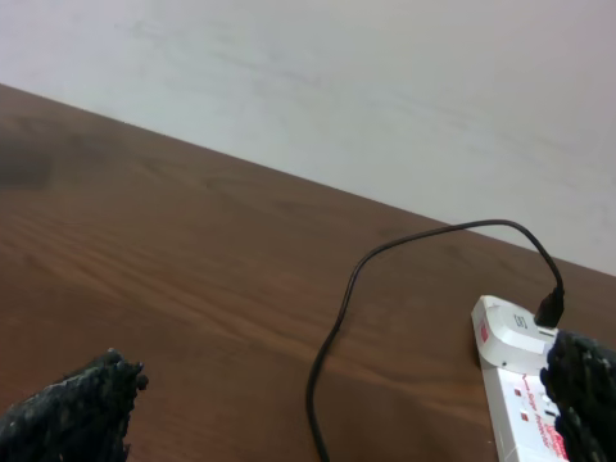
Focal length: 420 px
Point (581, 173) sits 21.1 inches from the camera.
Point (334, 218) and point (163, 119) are 13.0 inches apart.
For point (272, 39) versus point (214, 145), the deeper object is point (214, 145).
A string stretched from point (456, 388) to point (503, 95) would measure 15.0 inches.
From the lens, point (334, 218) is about 21.0 inches away.
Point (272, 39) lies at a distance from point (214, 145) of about 7.3 inches.
